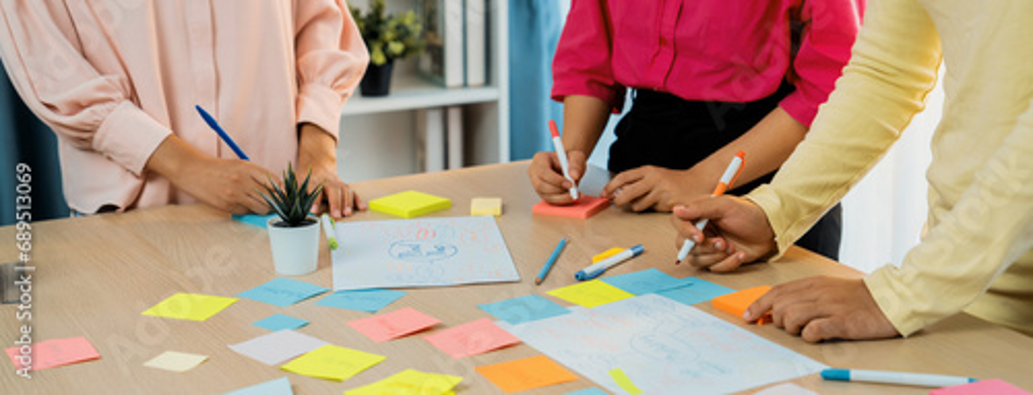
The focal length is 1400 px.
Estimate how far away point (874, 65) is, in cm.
170.7
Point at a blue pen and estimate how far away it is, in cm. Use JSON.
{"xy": [895, 377], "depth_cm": 137.9}
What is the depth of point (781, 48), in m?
1.969
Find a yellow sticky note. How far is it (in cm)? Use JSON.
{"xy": [333, 362], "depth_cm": 143.3}
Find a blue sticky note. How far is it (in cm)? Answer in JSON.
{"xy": [523, 309], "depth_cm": 157.4}
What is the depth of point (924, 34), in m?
1.669
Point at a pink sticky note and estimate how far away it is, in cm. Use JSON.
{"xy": [472, 338], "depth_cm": 149.2}
